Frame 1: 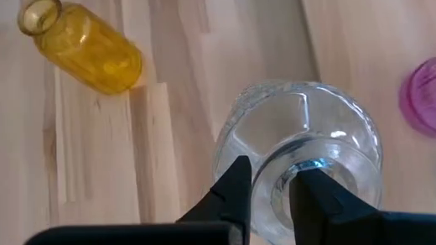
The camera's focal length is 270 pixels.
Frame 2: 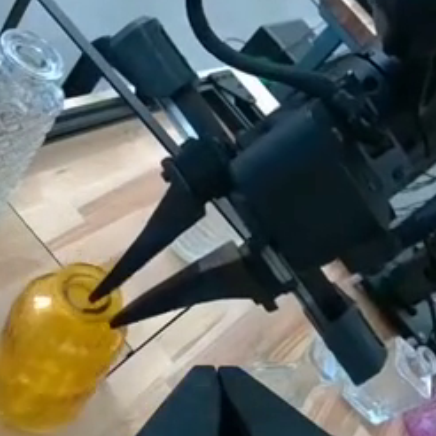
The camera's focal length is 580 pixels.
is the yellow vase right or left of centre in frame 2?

left

